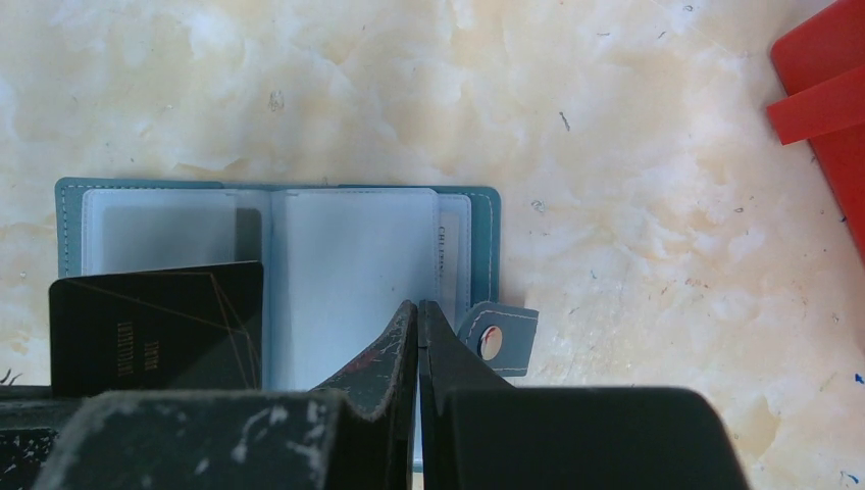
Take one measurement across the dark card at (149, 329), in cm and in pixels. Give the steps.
True size: about 5.9 cm
Edge pixels: (50, 334), (261, 325)
Apparent size = sqrt((261 - 50)^2 + (334 - 325)^2) = 211 px
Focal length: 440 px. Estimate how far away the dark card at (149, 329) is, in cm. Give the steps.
Distance = focal length * true size / apparent size = 440 * 5.9 / 211 = 12.3 cm
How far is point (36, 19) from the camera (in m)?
0.171
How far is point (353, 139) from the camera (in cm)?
16.1
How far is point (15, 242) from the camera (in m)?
0.174
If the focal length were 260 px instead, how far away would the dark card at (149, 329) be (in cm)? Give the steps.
Distance = focal length * true size / apparent size = 260 * 5.9 / 211 = 7.3 cm
